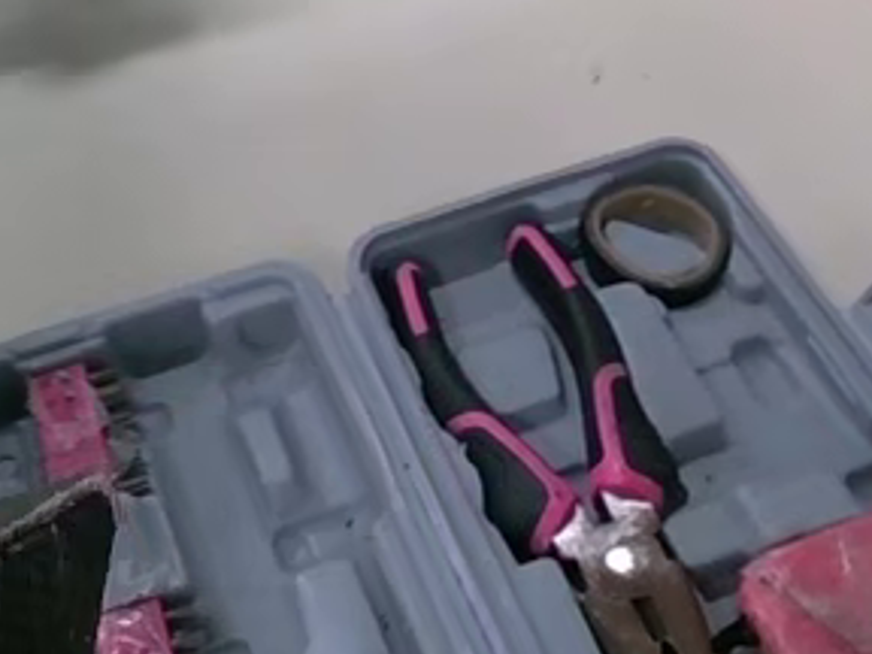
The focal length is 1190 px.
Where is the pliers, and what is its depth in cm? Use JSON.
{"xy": [634, 588], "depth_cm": 28.7}
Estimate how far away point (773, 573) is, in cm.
28.4
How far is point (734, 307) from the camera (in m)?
0.346
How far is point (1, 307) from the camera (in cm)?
36.6
